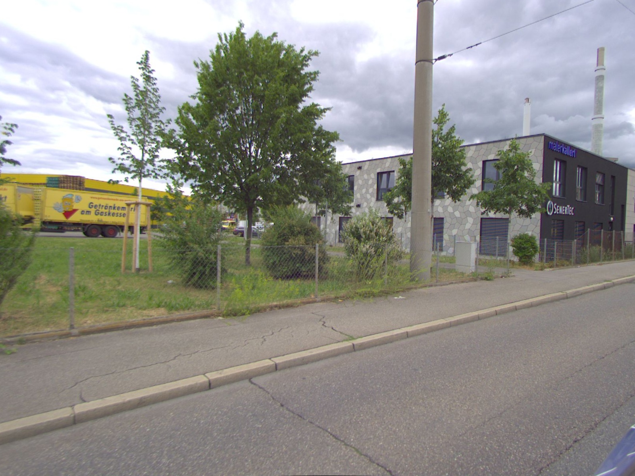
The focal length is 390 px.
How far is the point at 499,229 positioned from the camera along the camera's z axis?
85.1ft

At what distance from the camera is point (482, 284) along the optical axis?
10350 mm

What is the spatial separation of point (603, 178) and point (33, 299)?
36347mm

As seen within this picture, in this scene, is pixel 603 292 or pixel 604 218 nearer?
pixel 603 292

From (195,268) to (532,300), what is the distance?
7233 millimetres

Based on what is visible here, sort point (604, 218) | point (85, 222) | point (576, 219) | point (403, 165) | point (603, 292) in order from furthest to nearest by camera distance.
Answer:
point (85, 222) > point (604, 218) > point (576, 219) > point (403, 165) > point (603, 292)

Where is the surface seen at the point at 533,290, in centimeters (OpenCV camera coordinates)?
(525, 123, 943)

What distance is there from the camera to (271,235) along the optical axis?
35.3 ft

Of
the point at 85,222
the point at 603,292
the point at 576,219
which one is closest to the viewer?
the point at 603,292

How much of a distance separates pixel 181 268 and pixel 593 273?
13.8m

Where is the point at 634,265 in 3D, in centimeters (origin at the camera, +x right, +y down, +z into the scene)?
(1508, 124, 1834)

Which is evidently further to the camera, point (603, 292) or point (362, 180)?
point (362, 180)

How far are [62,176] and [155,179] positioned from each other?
5226cm

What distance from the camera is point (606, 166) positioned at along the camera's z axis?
99.9 ft

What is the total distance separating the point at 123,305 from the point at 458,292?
22.5ft

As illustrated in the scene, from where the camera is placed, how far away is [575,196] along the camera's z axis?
26733mm

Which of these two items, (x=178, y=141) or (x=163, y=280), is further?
(x=178, y=141)

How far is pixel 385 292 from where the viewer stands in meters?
8.37

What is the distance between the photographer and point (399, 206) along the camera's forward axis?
71.8 ft

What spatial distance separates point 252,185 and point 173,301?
740cm

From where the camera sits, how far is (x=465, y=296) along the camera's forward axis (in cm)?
837

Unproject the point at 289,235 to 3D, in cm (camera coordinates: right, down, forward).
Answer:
(-76, -7, 1086)

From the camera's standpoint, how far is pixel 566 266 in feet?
50.7
